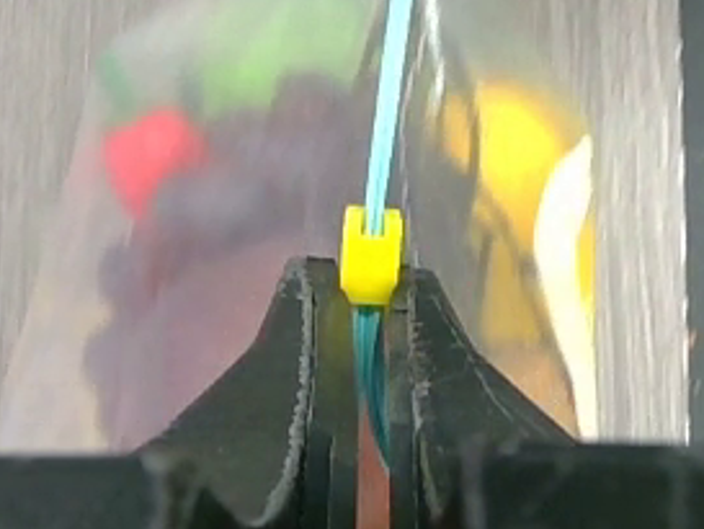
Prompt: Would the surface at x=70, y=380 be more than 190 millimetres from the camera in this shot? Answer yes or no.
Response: yes

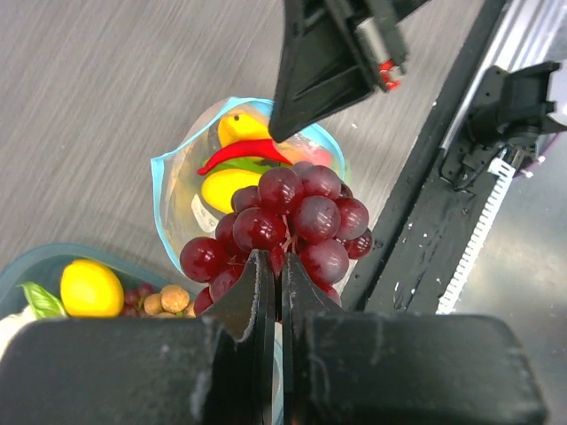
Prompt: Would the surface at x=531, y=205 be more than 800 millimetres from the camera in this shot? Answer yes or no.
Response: no

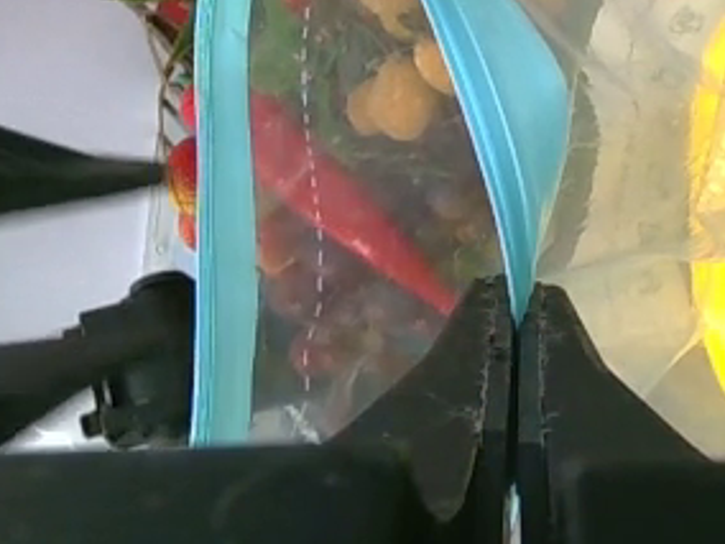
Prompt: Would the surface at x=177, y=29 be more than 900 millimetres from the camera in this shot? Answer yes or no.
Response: no

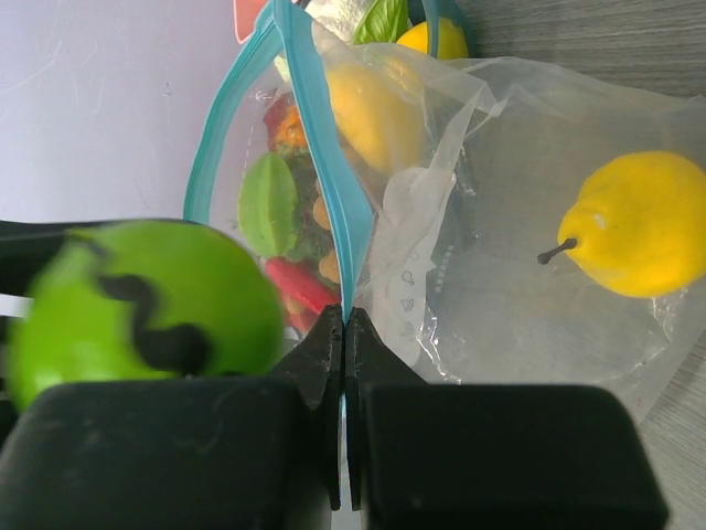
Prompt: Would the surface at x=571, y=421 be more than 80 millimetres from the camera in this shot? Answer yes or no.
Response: no

